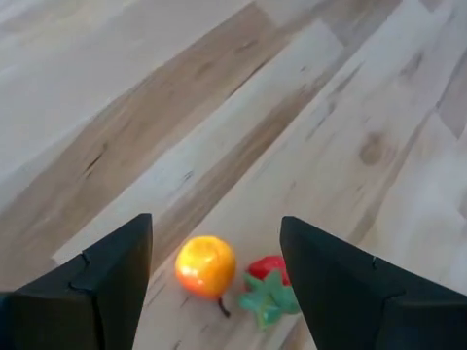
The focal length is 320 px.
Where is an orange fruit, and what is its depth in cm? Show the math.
Pixel: (205, 259)
Edges: (179, 252), (233, 279)
Apparent size = sqrt((233 - 179)^2 + (279 - 252)^2) = 60 px
Real size: about 3.1 cm
Depth = focal length * real size / apparent size = 320 * 3.1 / 60 = 16.5 cm
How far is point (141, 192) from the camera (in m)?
0.18
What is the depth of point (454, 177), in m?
0.29
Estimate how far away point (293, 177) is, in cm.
22.1
